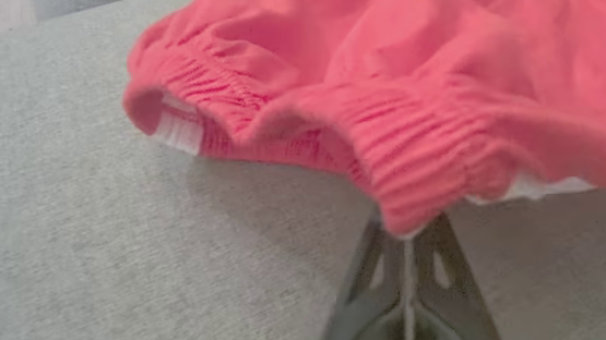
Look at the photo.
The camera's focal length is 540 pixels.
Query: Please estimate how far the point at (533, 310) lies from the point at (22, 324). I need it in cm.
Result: 16.9 cm
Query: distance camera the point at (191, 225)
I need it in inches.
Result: 8.2 in
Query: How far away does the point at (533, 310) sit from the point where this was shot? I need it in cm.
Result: 16.7 cm
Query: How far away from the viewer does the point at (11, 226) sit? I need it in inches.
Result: 8.8 in
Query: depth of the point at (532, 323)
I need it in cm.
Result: 16.4 cm
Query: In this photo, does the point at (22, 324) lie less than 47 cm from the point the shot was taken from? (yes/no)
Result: yes
